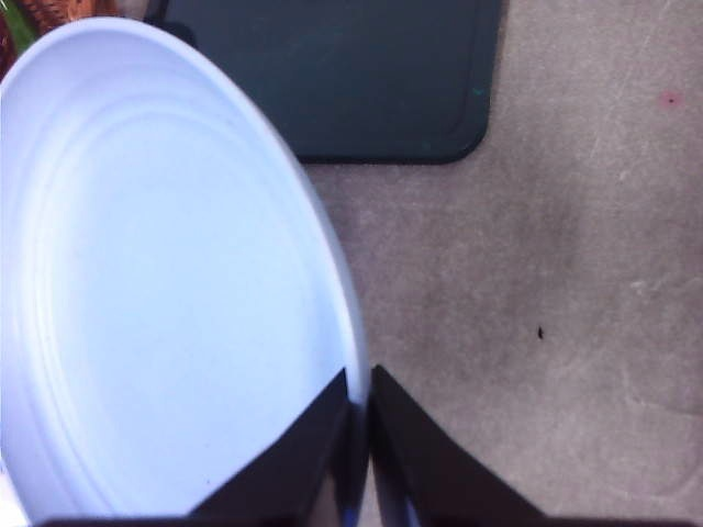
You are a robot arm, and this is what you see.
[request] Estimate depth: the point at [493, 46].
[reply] 279 mm
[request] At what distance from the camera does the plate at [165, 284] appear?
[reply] 170 mm
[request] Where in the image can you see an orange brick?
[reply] not in the image
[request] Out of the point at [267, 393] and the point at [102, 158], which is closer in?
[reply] the point at [267, 393]
